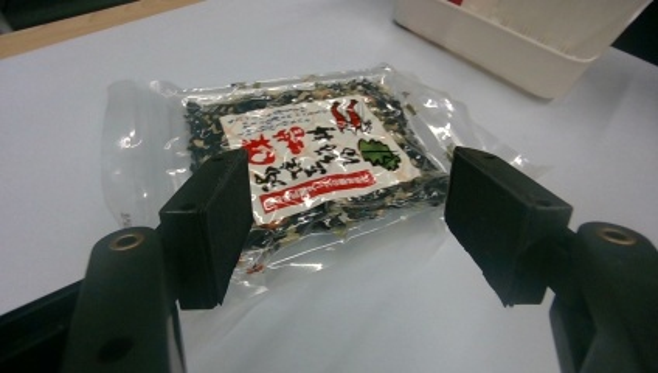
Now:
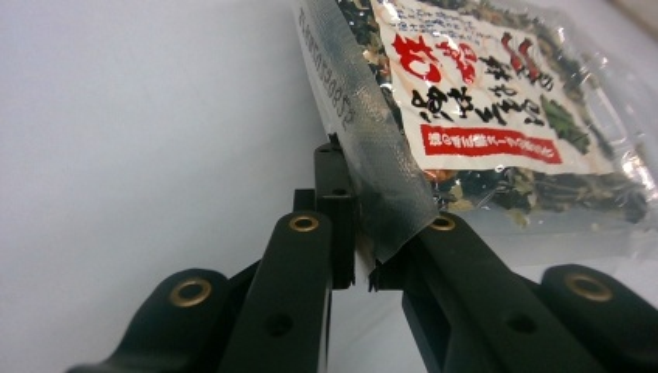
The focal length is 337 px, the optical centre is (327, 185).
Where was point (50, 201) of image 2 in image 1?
[31, 283]
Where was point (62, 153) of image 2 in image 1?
[36, 250]
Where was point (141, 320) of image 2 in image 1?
on the gripper
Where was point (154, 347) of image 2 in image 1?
on the gripper
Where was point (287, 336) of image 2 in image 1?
on the gripper
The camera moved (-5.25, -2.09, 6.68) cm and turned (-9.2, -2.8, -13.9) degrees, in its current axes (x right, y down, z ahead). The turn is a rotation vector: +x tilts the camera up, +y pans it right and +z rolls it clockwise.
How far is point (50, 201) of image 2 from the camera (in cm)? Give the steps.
Same point in image 1: (31, 283)
Lens distortion: small
Corrected for the turn = (31, 283) rotated by (9.2, 2.8, 13.9) degrees = (56, 157)
Parallax in y = 157 − 201 = -44 px
Pixels from centre = 157 − 185 = -28 px
Depth = (focal length × move down − pixels from centre × move ahead) / parallax = (337 × (-2.09) − (-28) × 6.68) / (-44) = (-704.33 − (-187.04)) / (-44) = -517.29 / (-44) = 11.8 cm
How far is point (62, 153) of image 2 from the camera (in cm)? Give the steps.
Same point in image 1: (36, 250)
Lens distortion: small
Corrected for the turn = (36, 250) rotated by (9.2, 2.8, 13.9) degrees = (64, 128)
Parallax in y = 128 − 153 = -25 px
Pixels from centre = 128 − 185 = -57 px
Depth = (focal length × move down − pixels from centre × move ahead) / parallax = (337 × (-2.09) − (-57) × 6.68) / (-25) = (-704.33 − (-380.76)) / (-25) = -323.57 / (-25) = 12.9 cm
